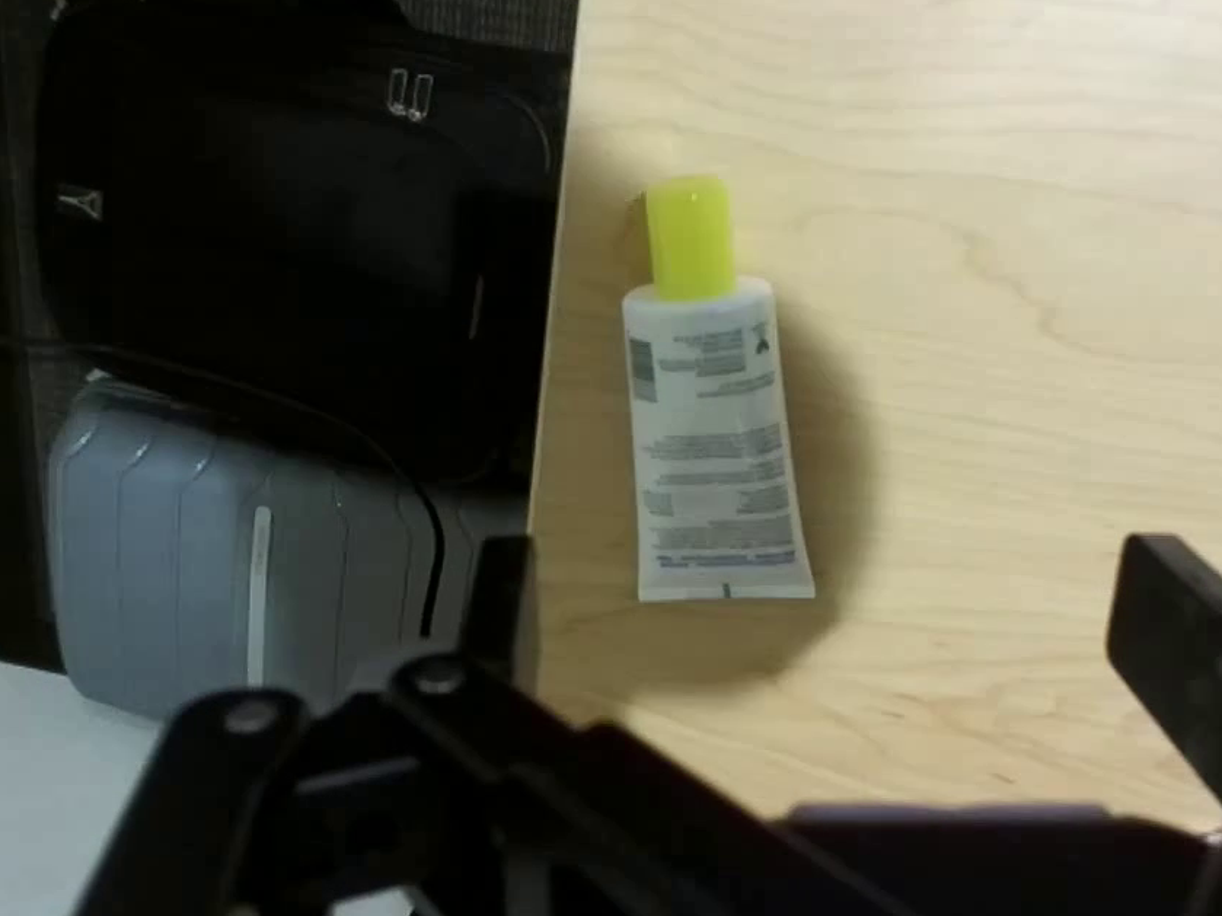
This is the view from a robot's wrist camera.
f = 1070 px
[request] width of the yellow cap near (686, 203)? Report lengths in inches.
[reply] About 0.8 in
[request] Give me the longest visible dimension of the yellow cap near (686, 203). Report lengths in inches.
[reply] About 1.2 in
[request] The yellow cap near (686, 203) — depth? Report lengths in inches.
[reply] About 10.6 in
